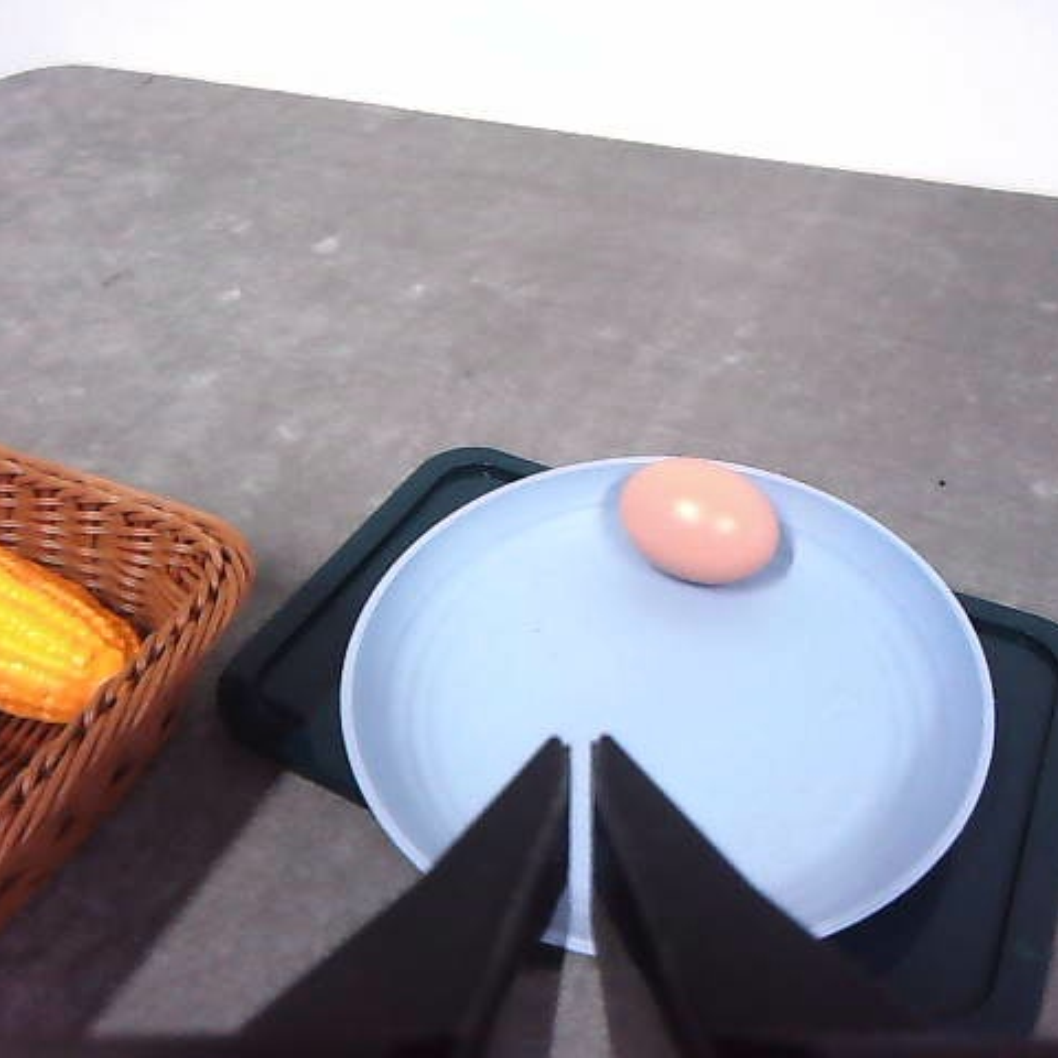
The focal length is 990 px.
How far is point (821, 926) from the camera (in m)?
0.253
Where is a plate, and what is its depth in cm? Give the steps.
Pixel: (805, 704)
Edge pixels: (342, 725), (988, 677)
Apparent size = sqrt((988 - 342)^2 + (725 - 677)^2) = 648 px
Physical size: about 19.4 cm
Distance from the camera = focal length * physical size / apparent size = 990 * 19.4 / 648 = 29.6 cm
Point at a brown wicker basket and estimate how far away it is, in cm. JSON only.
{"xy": [36, 783], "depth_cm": 25.0}
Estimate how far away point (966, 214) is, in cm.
59.7
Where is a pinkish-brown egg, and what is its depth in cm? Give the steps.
Pixel: (697, 516)
Edge pixels: (621, 501), (777, 541)
Apparent size = sqrt((777 - 621)^2 + (541 - 501)^2) = 161 px
Physical size: about 5.6 cm
Distance from the camera = focal length * physical size / apparent size = 990 * 5.6 / 161 = 34.4 cm
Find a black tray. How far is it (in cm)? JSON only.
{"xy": [962, 946], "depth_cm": 27.0}
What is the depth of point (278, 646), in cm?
35.1
